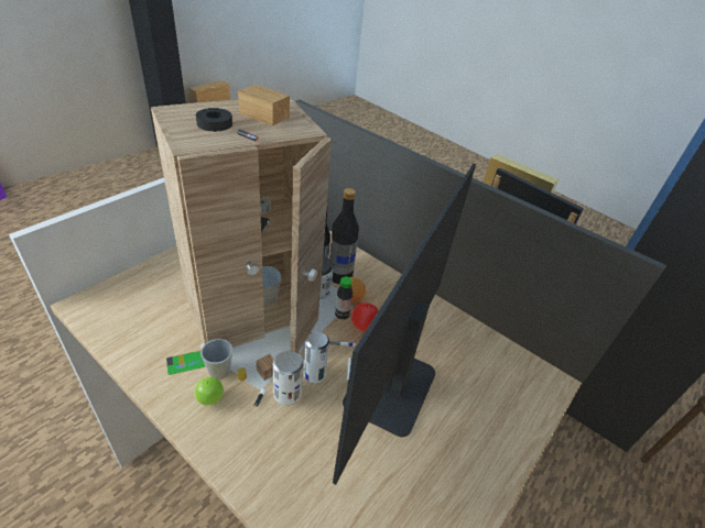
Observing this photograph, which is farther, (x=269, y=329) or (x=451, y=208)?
(x=269, y=329)

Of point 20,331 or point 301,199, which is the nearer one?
point 301,199

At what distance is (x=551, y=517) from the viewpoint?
5.927 ft

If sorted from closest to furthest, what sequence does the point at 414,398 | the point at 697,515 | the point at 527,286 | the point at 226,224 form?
the point at 226,224 → the point at 414,398 → the point at 527,286 → the point at 697,515

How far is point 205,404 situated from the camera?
1.013m

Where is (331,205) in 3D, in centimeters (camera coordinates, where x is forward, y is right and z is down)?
(167.9, -7.8, -21.4)

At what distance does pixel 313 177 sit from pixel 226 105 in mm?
278

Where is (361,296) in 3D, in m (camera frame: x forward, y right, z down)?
(1.294, 0.026, 0.091)

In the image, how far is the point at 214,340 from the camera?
3.557 feet

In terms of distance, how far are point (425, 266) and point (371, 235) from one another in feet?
2.424

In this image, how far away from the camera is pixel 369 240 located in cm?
162.9

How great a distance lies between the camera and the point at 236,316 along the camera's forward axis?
1099 mm

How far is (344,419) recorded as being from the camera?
70.3 centimetres

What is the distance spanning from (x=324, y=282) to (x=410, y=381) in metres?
0.356

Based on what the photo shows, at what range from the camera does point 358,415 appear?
787mm

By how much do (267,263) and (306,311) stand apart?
11.33 inches

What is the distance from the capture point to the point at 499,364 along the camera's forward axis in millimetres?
1211

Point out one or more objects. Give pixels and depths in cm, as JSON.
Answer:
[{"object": "can", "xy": [288, 377], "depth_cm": 98.7}, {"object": "cup", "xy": [215, 354], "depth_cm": 110.7}, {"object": "bottle", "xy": [344, 298], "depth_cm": 122.4}]
